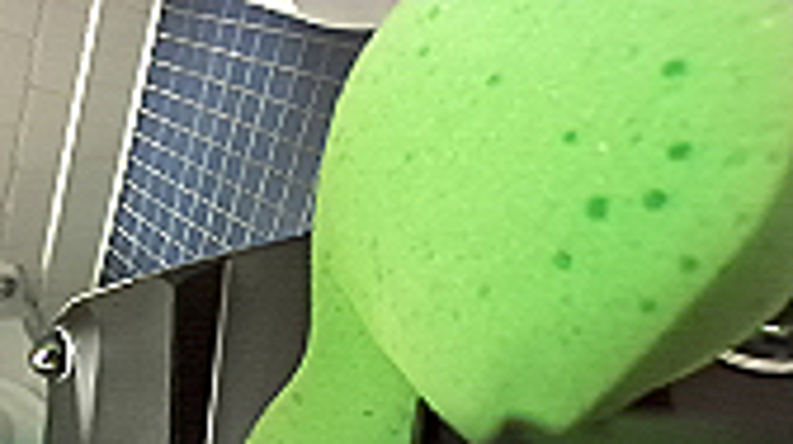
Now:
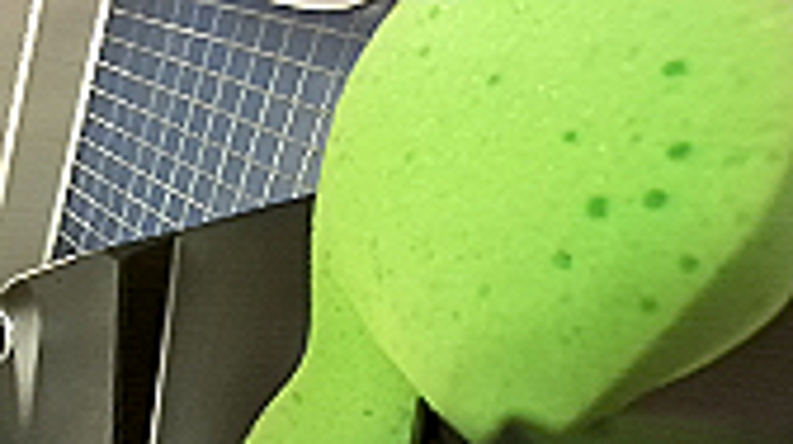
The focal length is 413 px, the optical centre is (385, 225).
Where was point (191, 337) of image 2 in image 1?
[241, 360]
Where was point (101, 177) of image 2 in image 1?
[148, 195]
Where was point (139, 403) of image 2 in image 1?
[193, 424]
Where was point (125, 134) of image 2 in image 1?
[170, 154]
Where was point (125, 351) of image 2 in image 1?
[180, 373]
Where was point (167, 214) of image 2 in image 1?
[211, 231]
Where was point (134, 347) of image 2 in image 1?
[188, 368]
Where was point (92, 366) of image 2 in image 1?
[149, 386]
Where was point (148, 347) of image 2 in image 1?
[201, 368]
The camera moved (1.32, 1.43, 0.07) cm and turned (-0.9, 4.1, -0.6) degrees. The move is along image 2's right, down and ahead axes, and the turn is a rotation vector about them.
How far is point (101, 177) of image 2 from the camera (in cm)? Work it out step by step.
Same point in image 1: (148, 195)
Lens distortion: small
Without the rotation = (148, 195) rotated by (0.9, -4.1, 0.6) degrees = (107, 184)
Shift in y = 184 − 177 = 7 px, too small to triangulate
Estimated depth ≈ 78.5 cm
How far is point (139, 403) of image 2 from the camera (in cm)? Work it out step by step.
Same point in image 1: (193, 424)
Lens distortion: small
Without the rotation = (193, 424) rotated by (0.9, -4.1, 0.6) degrees = (155, 421)
Shift in y = 421 − 403 = 18 px
Pixels from centre = 421 − 225 = 196 px
Depth = (focal length × move down − pixels from centre × move ahead) ÷ shift = (413 × 1.43 − 196 × 0.07) ÷ 18 = (590.59 − 13.72) ÷ 18 = 576.87 ÷ 18 = 32.0 cm
